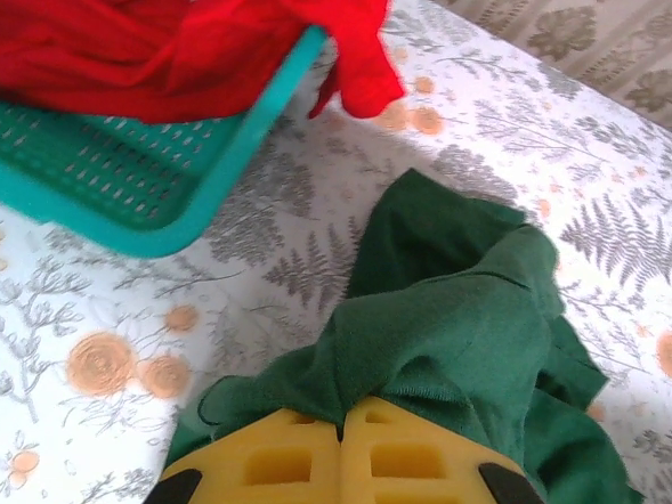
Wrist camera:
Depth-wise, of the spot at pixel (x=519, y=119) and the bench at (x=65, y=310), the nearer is the bench at (x=65, y=310).
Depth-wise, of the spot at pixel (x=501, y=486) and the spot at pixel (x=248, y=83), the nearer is the spot at pixel (x=501, y=486).
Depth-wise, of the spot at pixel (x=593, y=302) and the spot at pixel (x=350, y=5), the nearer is the spot at pixel (x=350, y=5).
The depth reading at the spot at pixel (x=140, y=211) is 0.31 meters.
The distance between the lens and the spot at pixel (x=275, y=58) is 0.30 meters.
